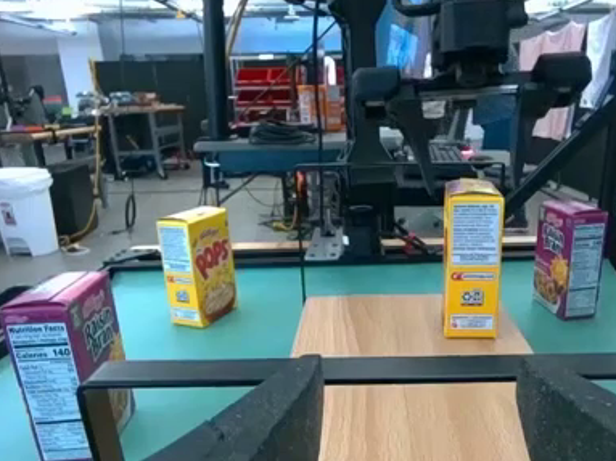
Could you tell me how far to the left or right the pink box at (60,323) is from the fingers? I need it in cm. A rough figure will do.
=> 21 cm left.
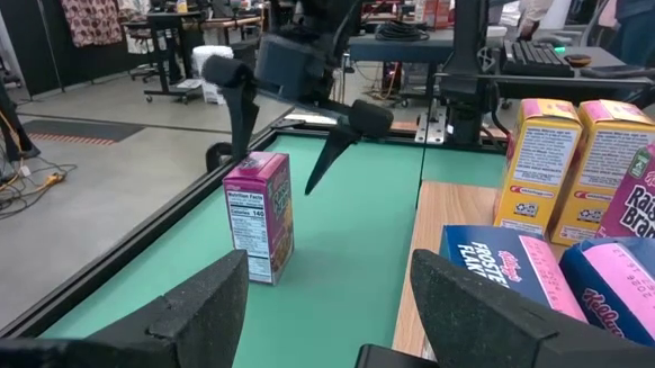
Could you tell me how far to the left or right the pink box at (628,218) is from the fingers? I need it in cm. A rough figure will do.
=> 22 cm right.
